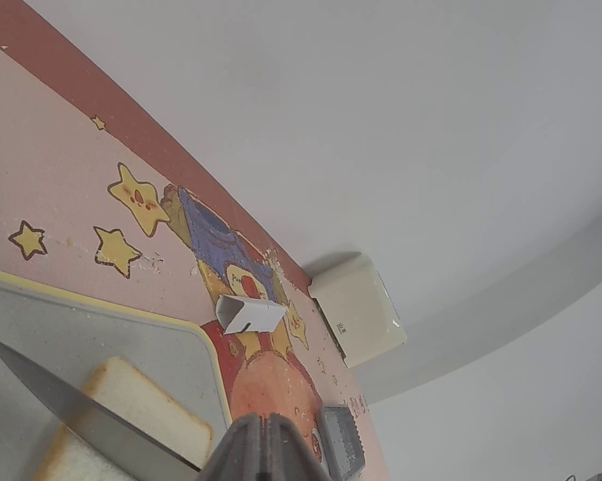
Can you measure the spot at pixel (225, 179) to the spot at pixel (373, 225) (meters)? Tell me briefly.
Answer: From the spot at pixel (225, 179) to the spot at pixel (373, 225) it is 0.374 meters.
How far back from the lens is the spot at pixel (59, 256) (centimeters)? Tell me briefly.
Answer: Measured from the camera, the spot at pixel (59, 256) is 11.4 centimeters away.
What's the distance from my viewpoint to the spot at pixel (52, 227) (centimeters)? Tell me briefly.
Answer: From where the picture was taken, the spot at pixel (52, 227) is about 11.8 centimeters away.
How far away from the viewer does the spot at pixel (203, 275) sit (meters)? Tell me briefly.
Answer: The spot at pixel (203, 275) is at a depth of 0.249 meters.
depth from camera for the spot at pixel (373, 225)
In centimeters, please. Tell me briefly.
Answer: The range from the camera to the spot at pixel (373, 225) is 66.5 centimeters.
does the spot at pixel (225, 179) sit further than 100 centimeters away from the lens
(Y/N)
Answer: N
